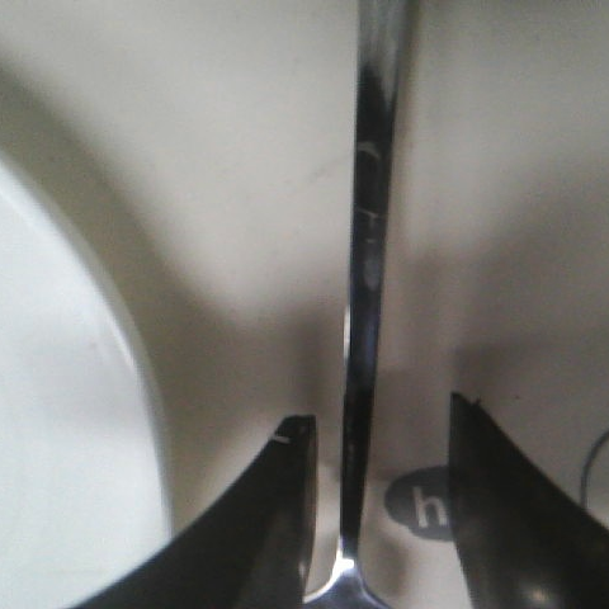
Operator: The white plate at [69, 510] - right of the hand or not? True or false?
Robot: False.
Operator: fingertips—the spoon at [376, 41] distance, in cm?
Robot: 7.7
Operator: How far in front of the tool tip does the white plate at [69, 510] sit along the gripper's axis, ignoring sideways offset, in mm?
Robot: 12
